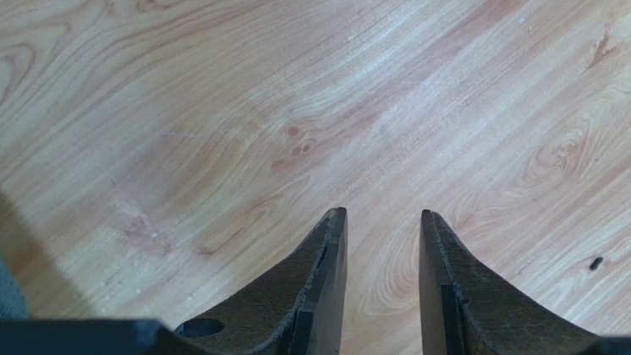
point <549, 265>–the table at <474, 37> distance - 0.16 m
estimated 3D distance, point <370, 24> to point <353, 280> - 0.14 m
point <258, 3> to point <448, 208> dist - 0.16 m
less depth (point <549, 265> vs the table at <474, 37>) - the table at <474, 37>
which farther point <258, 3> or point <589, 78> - point <589, 78>
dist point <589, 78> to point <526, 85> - 0.04 m
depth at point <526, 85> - 0.31 m
